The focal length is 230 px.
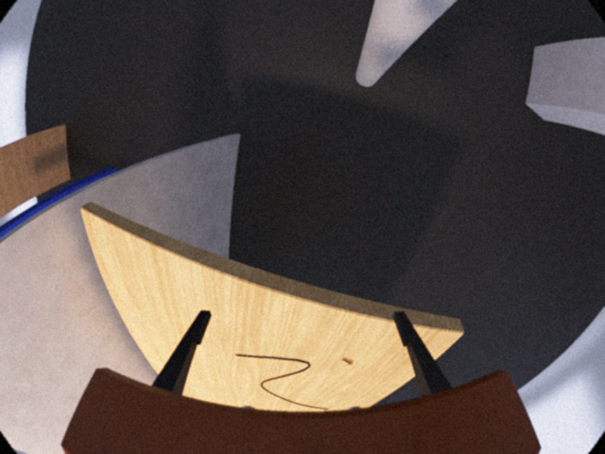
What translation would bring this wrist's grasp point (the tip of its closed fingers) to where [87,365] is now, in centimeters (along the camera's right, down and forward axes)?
(-56.9, 31.6, 20.0)

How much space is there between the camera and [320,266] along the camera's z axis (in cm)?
127.6

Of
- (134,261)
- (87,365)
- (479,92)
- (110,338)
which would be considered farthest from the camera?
(479,92)

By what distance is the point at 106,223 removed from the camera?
27.0 cm

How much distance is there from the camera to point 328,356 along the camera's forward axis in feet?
1.001

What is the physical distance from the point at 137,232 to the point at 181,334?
0.744 feet

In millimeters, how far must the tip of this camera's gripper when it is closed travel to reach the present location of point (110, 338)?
683

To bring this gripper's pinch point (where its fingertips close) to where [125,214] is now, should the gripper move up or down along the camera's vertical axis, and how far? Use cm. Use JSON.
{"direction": "up", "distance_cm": 8.3}

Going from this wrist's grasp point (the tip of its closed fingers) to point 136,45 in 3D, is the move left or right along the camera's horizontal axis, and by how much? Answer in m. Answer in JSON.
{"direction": "left", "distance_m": 1.012}

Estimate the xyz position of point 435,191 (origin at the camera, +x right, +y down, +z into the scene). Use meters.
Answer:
(0.641, -0.171, 0.956)

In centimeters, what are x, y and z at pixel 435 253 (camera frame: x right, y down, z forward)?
(73.7, 14.4, 110.5)

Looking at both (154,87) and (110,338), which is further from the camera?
(154,87)

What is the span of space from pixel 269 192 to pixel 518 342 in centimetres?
279.9

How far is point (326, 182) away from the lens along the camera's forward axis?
1043mm

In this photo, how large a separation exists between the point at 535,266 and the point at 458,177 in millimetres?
1061

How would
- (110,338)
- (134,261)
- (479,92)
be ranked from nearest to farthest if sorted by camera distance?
(134,261), (110,338), (479,92)

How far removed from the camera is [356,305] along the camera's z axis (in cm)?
26.2

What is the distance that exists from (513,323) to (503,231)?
1.141 m

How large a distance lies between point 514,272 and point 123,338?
2.091 m

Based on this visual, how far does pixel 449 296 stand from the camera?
1225 mm

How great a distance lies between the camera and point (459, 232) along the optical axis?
102.0cm

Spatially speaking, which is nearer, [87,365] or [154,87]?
[87,365]

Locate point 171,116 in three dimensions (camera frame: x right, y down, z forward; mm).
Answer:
(-721, -606, 1001)

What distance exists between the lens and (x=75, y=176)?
1365 mm

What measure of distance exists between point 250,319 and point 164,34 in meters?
1.459

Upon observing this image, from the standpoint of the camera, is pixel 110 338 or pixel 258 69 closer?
pixel 110 338

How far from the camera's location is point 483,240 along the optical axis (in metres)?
1.009
